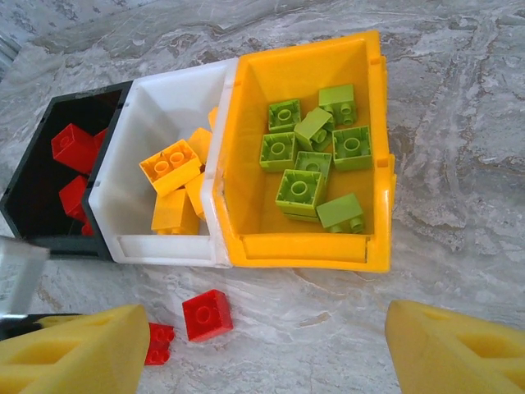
Right now, the black bin at (x=82, y=94) is 36 cm from the gripper tips.
The separation between the fingertips and the orange-yellow bin at (x=246, y=123) measures 21 cm.
